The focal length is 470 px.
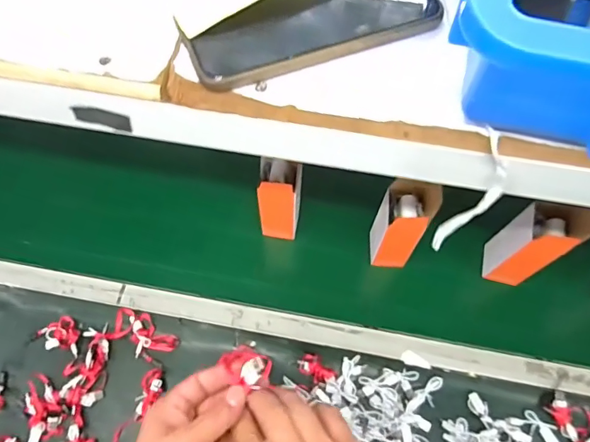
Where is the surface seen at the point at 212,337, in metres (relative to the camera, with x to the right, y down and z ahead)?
(-0.134, 0.191, 0.760)

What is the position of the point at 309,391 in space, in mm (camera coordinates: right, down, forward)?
(22, 263, 714)

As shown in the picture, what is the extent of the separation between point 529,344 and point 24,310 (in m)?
0.930

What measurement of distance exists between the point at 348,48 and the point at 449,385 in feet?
2.013

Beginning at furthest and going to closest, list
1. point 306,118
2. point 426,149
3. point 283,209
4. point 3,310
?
point 3,310 > point 283,209 > point 426,149 > point 306,118

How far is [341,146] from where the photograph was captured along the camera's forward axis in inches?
14.05

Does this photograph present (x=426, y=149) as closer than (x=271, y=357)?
Yes

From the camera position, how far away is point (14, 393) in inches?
28.81

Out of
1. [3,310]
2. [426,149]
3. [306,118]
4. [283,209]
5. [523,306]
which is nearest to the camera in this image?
[306,118]

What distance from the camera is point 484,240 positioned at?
32.42 inches

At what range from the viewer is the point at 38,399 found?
27.82 inches

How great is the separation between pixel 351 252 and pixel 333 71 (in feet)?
2.061

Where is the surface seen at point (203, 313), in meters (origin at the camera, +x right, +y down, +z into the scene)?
(-0.154, 0.155, 0.780)

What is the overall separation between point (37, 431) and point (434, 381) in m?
0.609

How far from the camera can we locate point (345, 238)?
0.888 meters

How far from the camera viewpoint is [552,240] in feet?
2.123

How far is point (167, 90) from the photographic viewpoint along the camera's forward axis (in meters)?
0.287

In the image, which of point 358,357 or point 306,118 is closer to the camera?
point 306,118

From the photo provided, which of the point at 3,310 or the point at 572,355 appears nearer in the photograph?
the point at 3,310

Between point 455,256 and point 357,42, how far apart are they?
2.116ft

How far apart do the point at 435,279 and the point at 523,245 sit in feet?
0.773

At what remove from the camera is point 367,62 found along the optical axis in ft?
0.952

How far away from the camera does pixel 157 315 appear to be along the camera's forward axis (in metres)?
0.767
